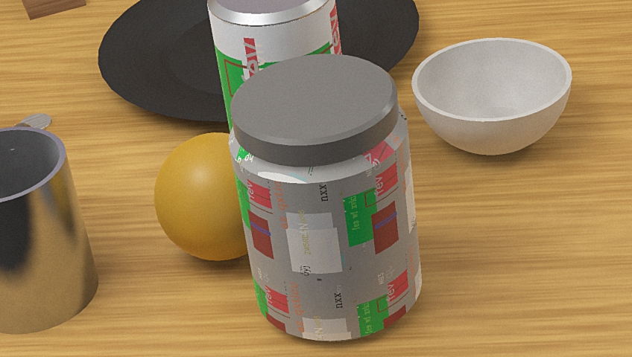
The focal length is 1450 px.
1. which is nearer, pixel (38, 30) or the ball seen at (201, 199)
the ball seen at (201, 199)
2. which is nearer, the bowl seen at (492, 93) or the mug seen at (40, 234)
the mug
3. which is nearer, pixel (612, 299) or the coin seen at (38, 120)
pixel (612, 299)
